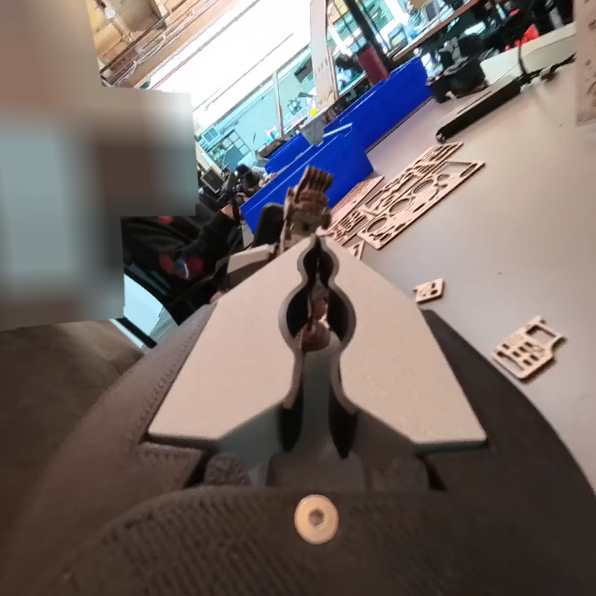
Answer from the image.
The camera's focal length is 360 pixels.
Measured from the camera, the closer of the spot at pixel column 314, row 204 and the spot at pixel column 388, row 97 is the spot at pixel column 314, row 204.
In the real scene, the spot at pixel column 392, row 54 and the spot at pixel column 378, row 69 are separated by 375.0 cm, point to point.
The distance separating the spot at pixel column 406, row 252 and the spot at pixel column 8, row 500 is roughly 35.6 cm.
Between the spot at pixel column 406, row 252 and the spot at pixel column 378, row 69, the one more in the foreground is the spot at pixel column 406, row 252.
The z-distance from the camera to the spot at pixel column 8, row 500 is 19.0 cm.
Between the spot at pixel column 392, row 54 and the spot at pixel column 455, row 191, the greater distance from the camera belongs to the spot at pixel column 392, row 54.
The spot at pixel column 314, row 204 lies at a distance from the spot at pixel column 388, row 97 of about 91.6 cm.
